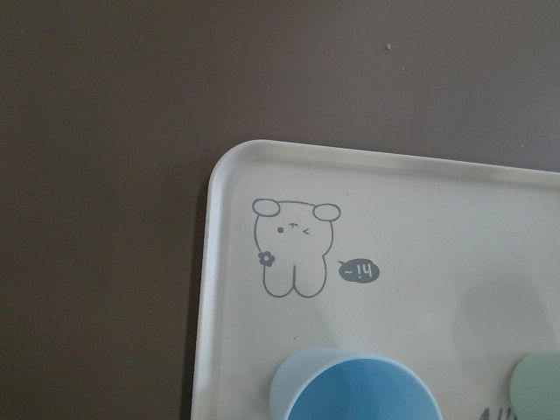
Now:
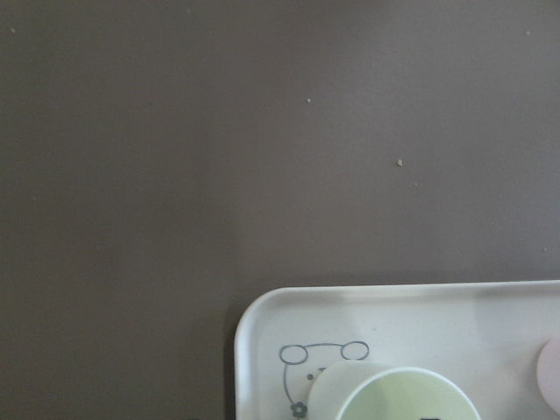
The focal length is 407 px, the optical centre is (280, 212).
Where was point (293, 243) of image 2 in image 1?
[276, 106]
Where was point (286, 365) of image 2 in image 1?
[258, 216]
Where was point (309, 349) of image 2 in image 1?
[282, 204]
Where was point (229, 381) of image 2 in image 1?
[201, 223]
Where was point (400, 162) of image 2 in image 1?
[388, 46]
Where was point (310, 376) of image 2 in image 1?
[280, 231]
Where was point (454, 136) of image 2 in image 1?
[444, 29]
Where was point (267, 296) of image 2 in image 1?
[245, 144]
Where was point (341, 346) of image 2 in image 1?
[314, 206]
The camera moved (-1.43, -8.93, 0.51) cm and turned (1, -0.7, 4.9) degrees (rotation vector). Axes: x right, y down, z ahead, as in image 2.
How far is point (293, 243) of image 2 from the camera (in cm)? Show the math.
Match in image 1: (276, 106)
Lens distortion: small
Without the rotation = (276, 106) rotated by (-1, 0.7, -4.9) degrees = (272, 114)
Disparity in y = 114 - 243 = -129 px
Pixels from centre = 114 - 212 = -98 px
Depth = (focal length * move down - pixels from centre * move ahead) / disparity = (407 * (-8.93) - (-98) * 0.51) / (-129) = (-3634.51 - (-49.98)) / (-129) = -3584.53 / (-129) = 27.8 cm
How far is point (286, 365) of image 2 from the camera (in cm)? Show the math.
Match in image 1: (258, 216)
Lens distortion: small
Without the rotation = (258, 216) rotated by (-1, 0.7, -4.9) degrees = (264, 225)
Disparity in y = 225 - 365 = -140 px
Pixels from centre = 225 - 212 = 13 px
Depth = (focal length * move down - pixels from centre * move ahead) / disparity = (407 * (-8.93) - 13 * 0.51) / (-140) = (-3634.51 - 6.63) / (-140) = -3641.14 / (-140) = 26.0 cm
